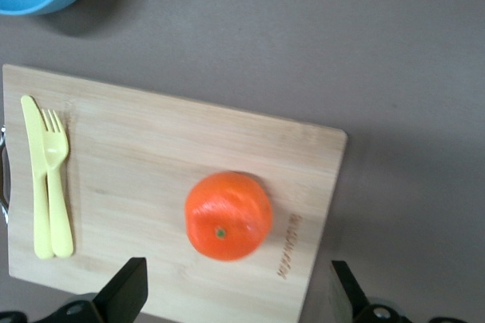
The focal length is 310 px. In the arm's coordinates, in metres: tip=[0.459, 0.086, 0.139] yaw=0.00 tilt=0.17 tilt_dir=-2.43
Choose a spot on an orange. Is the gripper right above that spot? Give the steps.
Orange: pixel (228, 208)
Going straight down, the gripper lands at: (258, 218)
Offset right in the image ≈ -0.023 m
Offset up in the image ≈ 0.010 m
Image right, in the arm's axes = (cos(yaw), sin(yaw)) = (cos(0.00), sin(0.00)) = (1.000, 0.000)
Image up, in the arm's axes = (-sin(yaw), cos(yaw)) = (0.000, 1.000)
Move = offset right × image right + offset up × image up = -0.023 × (1.000, 0.000) + 0.010 × (0.000, 1.000) = (-0.023, 0.010) m
Target = tip + move = (0.459, 0.086) + (-0.023, 0.010) = (0.436, 0.096) m
Distance to move = √((-0.023)² + 0.010²) = 0.025 m
Lined up (within 0.02 m)? 0.025 ≥ 0.02, so no
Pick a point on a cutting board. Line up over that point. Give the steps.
Cutting board: pixel (142, 146)
Going straight down, the gripper lands at: (258, 218)
Offset right in the image ≈ -0.117 m
Offset up in the image ≈ 0.050 m
Image right, in the arm's axes = (cos(yaw), sin(yaw)) = (cos(0.00), sin(0.00)) = (1.000, 0.000)
Image up, in the arm's axes = (-sin(yaw), cos(yaw)) = (0.000, 1.000)
Move = offset right × image right + offset up × image up = -0.117 × (1.000, 0.000) + 0.050 × (0.000, 1.000) = (-0.117, 0.050) m
Target = tip + move = (0.459, 0.086) + (-0.117, 0.050) = (0.342, 0.136) m
Distance to move = √((-0.117)² + 0.050²) = 0.127 m
Already lined up (within 0.02 m)? 0.127 ≥ 0.02, so no
